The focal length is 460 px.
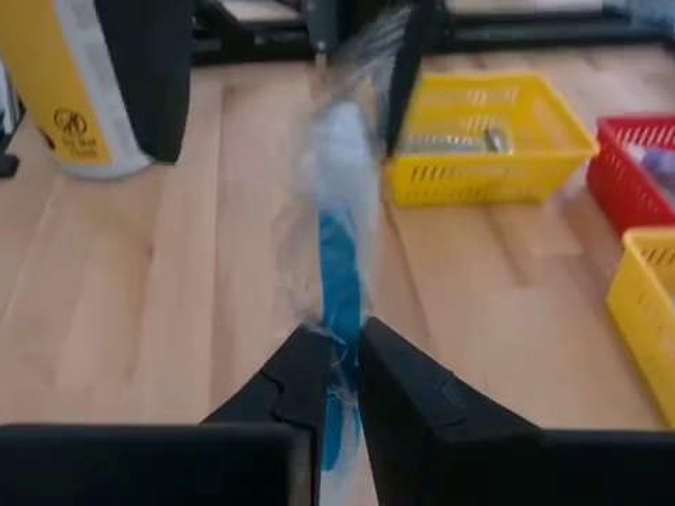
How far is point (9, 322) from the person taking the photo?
0.920ft

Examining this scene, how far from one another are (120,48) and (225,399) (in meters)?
0.22

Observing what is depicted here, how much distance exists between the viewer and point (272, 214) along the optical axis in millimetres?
359

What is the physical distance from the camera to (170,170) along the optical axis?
385 millimetres

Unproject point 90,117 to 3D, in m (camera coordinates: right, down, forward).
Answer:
(-0.184, -0.101, 0.328)

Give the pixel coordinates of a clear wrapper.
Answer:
[335, 267]

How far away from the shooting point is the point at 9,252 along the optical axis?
317mm

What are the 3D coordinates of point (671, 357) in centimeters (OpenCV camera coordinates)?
(17.8, 5.6, 25.6)

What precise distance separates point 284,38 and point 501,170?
0.31 m

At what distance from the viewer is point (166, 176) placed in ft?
1.25

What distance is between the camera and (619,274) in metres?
0.30

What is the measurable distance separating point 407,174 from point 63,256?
257mm

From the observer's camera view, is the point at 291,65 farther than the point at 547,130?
Yes

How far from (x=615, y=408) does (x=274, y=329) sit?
8.03 inches

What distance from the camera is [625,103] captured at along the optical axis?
0.49 m

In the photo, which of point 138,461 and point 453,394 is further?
point 453,394

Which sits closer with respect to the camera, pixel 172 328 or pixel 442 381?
pixel 442 381

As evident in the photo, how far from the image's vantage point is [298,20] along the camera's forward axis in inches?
21.38
